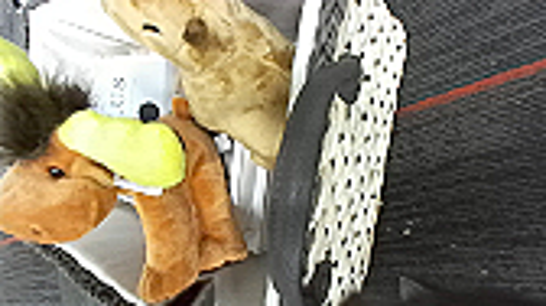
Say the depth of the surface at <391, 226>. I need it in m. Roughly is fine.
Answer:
0.28m
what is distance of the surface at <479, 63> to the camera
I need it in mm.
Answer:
241mm
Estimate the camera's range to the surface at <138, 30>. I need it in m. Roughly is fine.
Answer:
0.16m
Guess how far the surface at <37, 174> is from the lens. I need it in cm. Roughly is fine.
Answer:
17cm
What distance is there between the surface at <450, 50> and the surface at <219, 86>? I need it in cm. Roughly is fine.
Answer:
21cm
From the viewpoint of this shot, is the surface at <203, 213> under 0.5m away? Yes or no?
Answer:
yes
